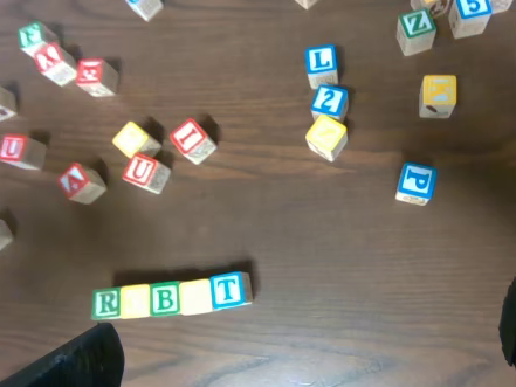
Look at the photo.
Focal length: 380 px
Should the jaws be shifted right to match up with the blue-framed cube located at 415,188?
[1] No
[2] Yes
[2]
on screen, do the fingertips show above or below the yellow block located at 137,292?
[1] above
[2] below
[2]
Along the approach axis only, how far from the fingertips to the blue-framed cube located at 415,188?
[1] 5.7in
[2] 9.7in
[2]
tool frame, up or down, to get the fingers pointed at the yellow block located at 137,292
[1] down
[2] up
[1]
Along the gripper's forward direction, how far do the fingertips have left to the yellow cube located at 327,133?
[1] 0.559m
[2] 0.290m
[2]
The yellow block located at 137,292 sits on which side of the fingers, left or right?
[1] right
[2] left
[2]
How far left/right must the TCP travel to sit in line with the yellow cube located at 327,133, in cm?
Right by 2.0cm.
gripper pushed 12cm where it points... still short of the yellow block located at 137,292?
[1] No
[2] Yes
[2]
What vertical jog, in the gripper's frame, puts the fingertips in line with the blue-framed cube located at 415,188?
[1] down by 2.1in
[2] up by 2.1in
[1]
